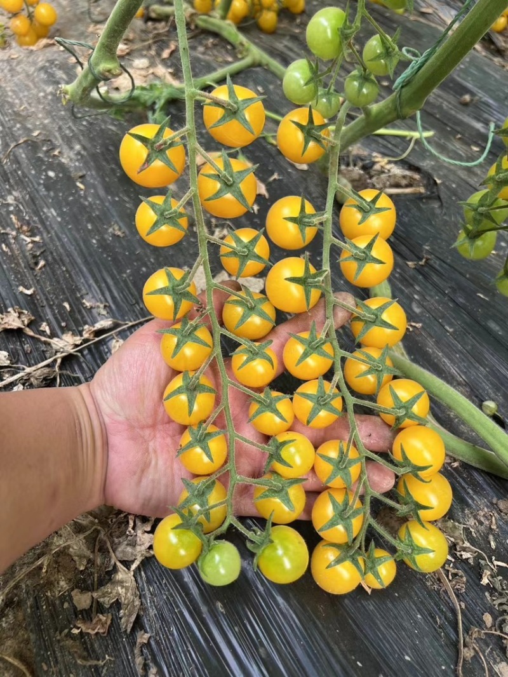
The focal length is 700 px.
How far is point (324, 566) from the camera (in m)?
0.331
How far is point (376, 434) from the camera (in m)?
0.368
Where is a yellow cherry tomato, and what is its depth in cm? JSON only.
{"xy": [207, 502], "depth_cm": 31.8}
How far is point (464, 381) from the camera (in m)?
0.431
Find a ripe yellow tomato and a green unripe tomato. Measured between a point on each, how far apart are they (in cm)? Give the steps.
Ripe yellow tomato: at (141, 156), depth ≈ 29.8 cm
Green unripe tomato: at (325, 32), depth ≈ 30.9 cm
Offset across the image ≈ 9.8 cm
Depth offset = 30.9 − 29.8 = 1.1 cm
Straight-line distance = √(offset across the image² + depth offset²) = √(9.8² + 1.1²) = 9.9 cm
